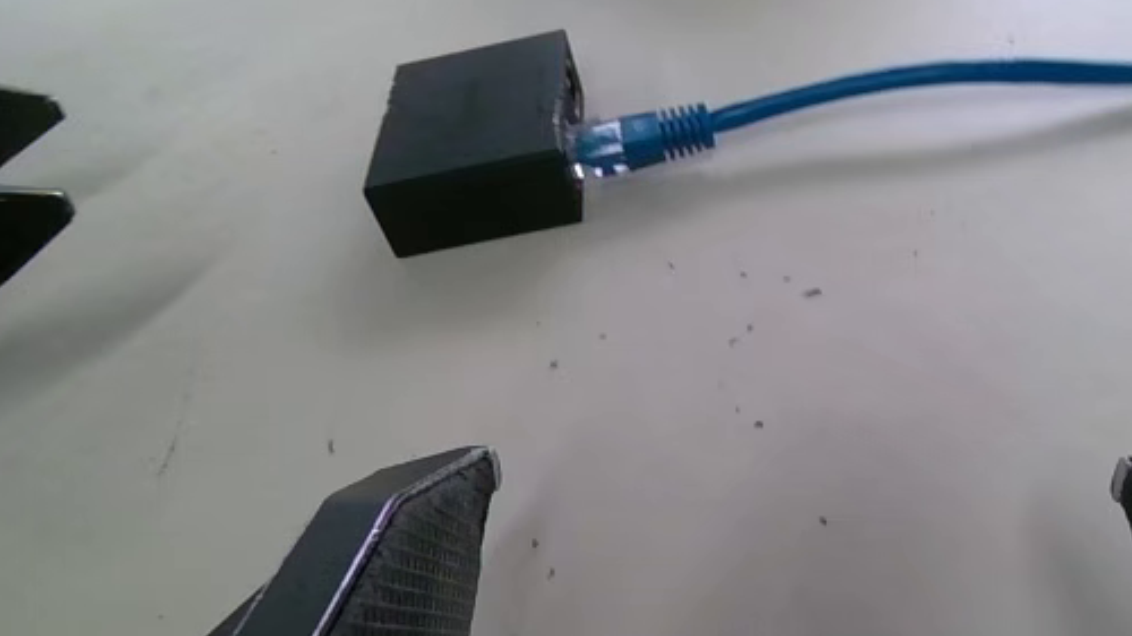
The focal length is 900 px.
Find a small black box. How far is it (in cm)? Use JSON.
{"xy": [467, 166], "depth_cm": 16.8}
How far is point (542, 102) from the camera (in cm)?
17.7
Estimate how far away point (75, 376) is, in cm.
17.8
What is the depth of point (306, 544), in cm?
7.2
